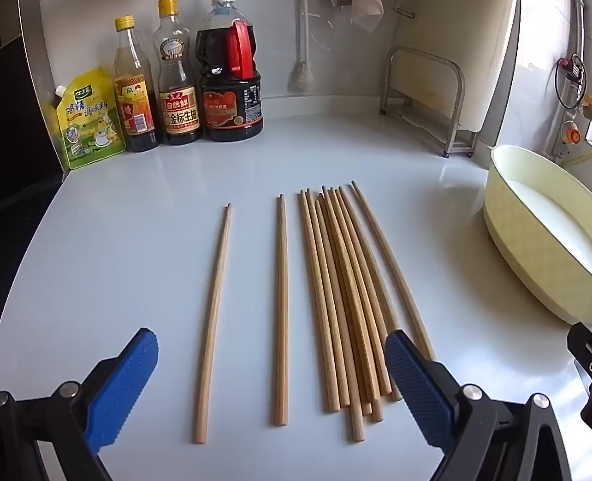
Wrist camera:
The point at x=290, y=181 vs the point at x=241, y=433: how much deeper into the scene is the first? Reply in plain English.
Around 0.204 m deeper.
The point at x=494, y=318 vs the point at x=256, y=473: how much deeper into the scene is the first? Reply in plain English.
Around 0.083 m deeper.
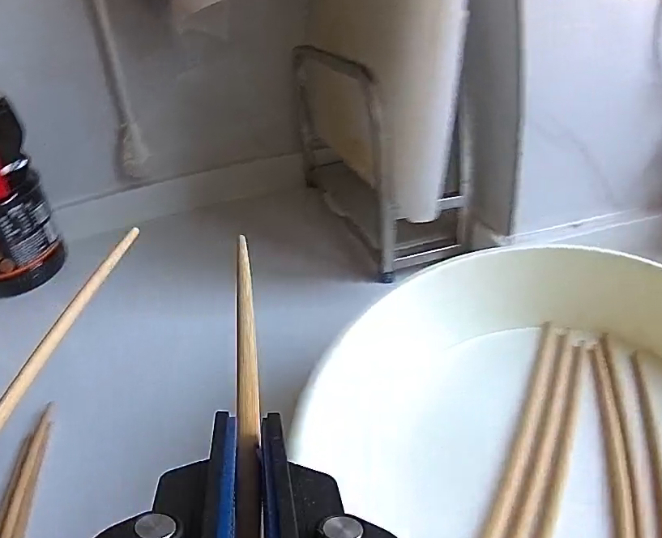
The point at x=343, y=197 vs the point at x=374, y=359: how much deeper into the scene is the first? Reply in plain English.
Around 0.234 m deeper.
